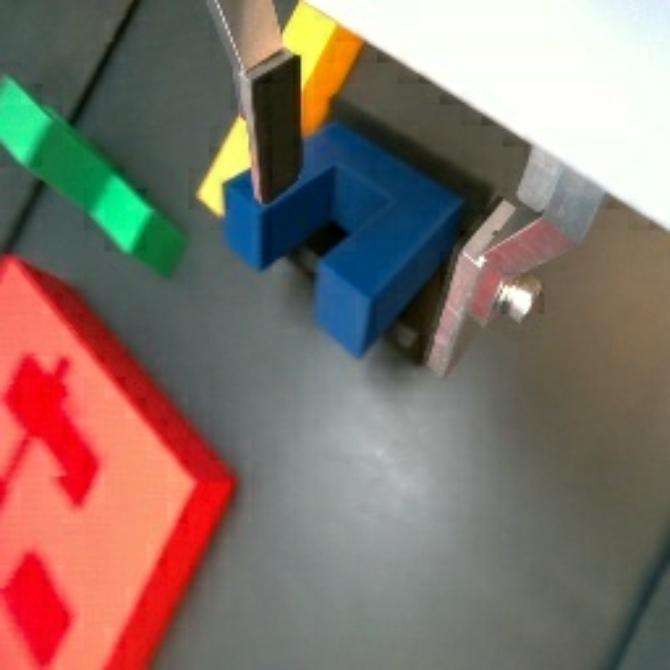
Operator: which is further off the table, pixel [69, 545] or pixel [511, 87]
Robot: Pixel [511, 87].
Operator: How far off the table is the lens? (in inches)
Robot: 10.5 inches.
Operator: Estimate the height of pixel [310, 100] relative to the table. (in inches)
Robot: 0.9 inches.
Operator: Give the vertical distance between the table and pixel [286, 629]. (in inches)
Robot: 0.0 inches.
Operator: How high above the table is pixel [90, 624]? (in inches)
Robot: 2.1 inches.
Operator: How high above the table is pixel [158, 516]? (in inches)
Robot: 2.1 inches.
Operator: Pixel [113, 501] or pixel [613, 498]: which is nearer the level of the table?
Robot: Pixel [613, 498].
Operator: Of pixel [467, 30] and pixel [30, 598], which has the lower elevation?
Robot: Pixel [30, 598].
